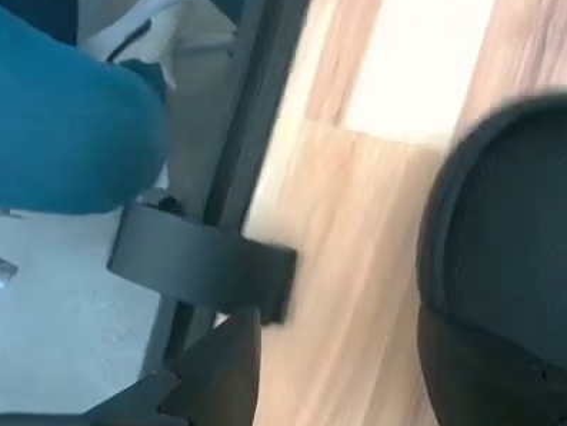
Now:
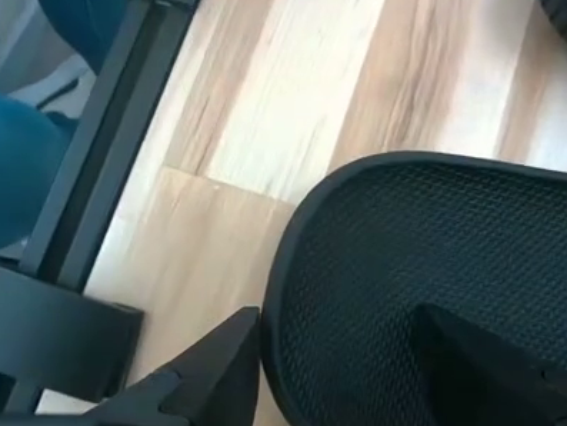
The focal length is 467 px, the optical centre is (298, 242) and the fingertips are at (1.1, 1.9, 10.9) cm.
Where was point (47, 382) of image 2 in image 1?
[217, 308]
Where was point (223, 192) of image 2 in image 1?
[361, 140]
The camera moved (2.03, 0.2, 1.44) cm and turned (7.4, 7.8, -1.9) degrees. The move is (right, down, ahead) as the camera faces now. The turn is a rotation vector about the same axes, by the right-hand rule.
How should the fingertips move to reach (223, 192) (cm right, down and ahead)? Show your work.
Same point in image 1: (361, 140)
Lens distortion: small
Corrected for the turn = (361, 140) rotated by (-7.4, -7.8, 1.9) degrees = (299, 204)
Shift in x = 299 - 223 = 76 px
Pixels from centre = 299 - 298 = 1 px
Depth = (focal length * move right - pixels from centre * move ahead) / shift = (467 * 2.03 - 1 * 1.44) / 76 = (948.01 - 1.44) / 76 = 946.57 / 76 = 12.5 cm
Right of the camera = (x - centre x) * depth / focal length = (223 - 298) * 12.5 / 467 = -2.0 cm
Down from the camera = (y - centre y) * depth / focal length = (192 - 242) * 12.5 / 467 = -1.3 cm
Offset = (right, down, depth) - fingertips = (-2.0, -1.3, 12.5) - (1.1, 1.9, 10.9) = (-3.1, -3.2, 1.6) cm
Between the fingers? no
